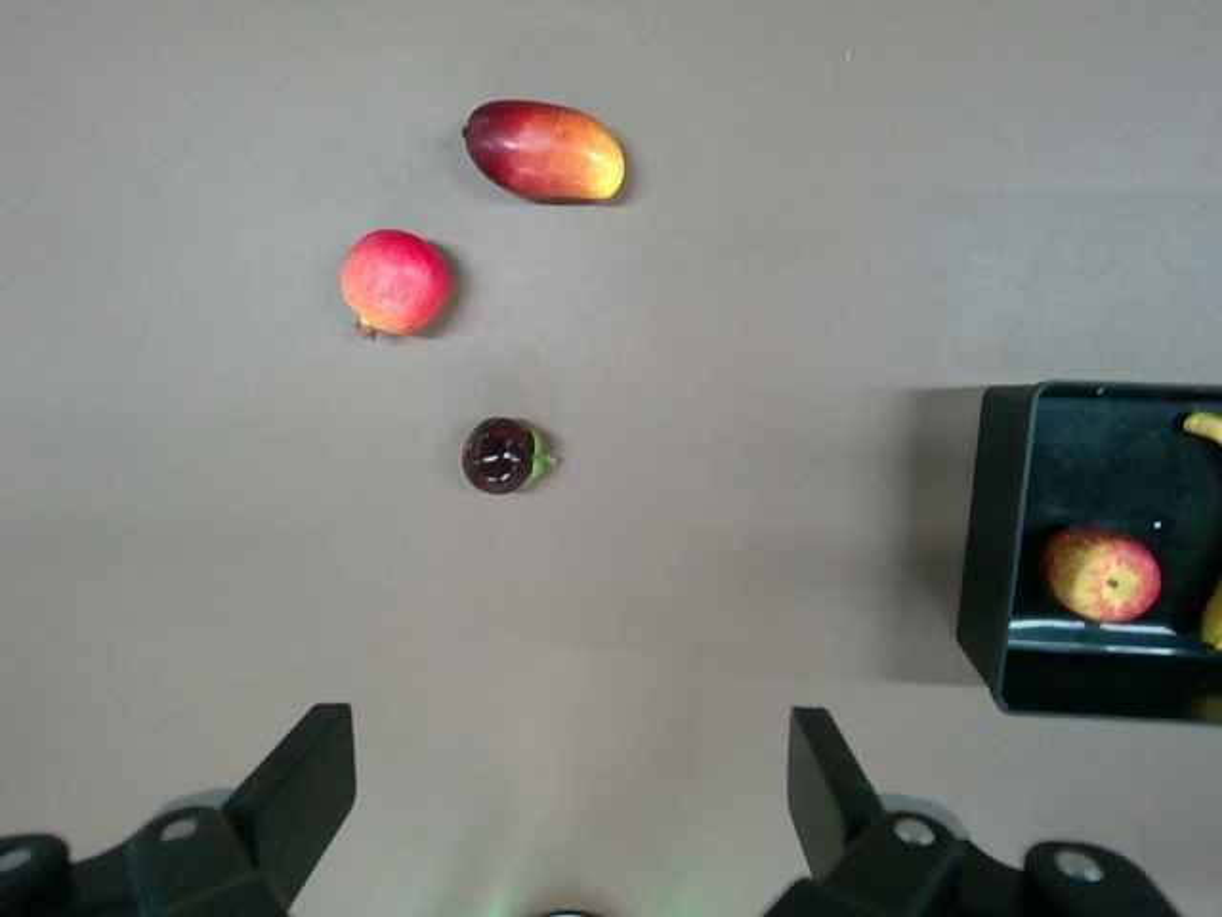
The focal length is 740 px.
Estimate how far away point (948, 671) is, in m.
0.632
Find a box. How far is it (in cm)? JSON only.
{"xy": [993, 554], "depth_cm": 55.2}
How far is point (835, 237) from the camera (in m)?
0.580
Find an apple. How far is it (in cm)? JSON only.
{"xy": [1102, 575], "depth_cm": 54.5}
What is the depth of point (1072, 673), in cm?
58.6
